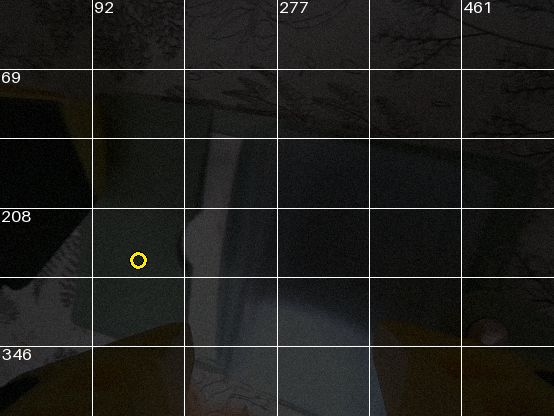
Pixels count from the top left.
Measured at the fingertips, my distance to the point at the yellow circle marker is 8.5 centimetres.
